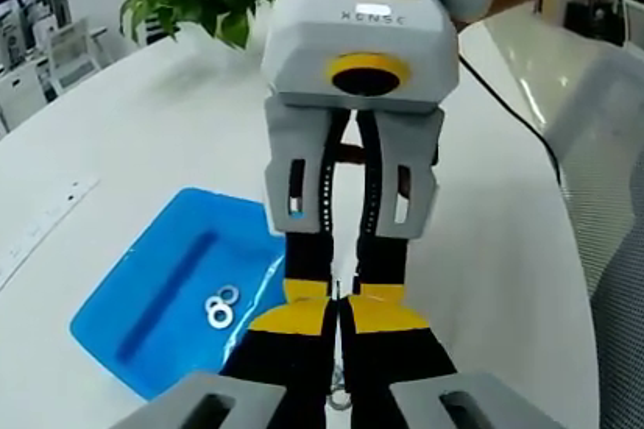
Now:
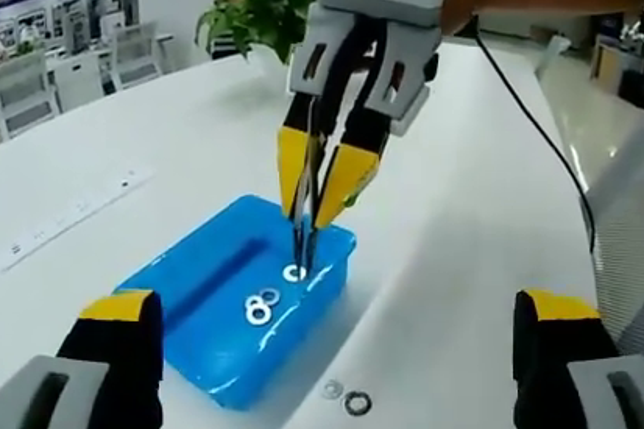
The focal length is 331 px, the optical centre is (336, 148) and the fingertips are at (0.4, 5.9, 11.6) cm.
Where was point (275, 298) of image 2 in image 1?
[234, 296]
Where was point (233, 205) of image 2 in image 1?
[173, 201]
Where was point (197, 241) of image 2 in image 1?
[144, 247]
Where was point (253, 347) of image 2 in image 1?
[219, 354]
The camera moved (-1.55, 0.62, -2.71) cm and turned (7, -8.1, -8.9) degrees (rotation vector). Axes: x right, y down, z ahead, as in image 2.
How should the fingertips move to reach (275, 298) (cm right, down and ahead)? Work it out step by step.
In image 1: (234, 296)
Lens distortion: large, but it mostly cancels out here
Corrected for the turn = (234, 296) rotated by (-7, 8.1, 8.9) degrees = (254, 326)
Parallax in y = 326 - 298 = 28 px
Pixels from centre = 326 - 148 = 178 px
Depth = (focal length × move down - pixels from centre × move ahead) / parallax = (331 × 0.62 - 178 × (-2.71)) / 28 = (205.22 - (-482.38)) / 28 = 687.6 / 28 = 24.6 cm
Right of the camera ≈ -4.9 cm
Down from the camera ≈ 12.2 cm
From the fingertips = (right, down, depth) - fingertips = (-4.9, 12.2, 24.6) - (0.4, 5.9, 11.6) = (-5.3, 6.3, 13.0) cm
Between the fingers? no
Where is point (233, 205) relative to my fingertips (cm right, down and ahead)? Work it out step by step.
In image 1: (173, 201)
Lens distortion: too large to triangulate
Depth ≈ 28.9 cm
Right of the camera ≈ -9.4 cm
Down from the camera ≈ 5.2 cm
From the fingertips = (right, down, depth) - fingertips = (-9.4, 5.2, 28.9) - (0.4, 5.9, 11.6) = (-9.8, -0.7, 17.3) cm
Between the fingers? no
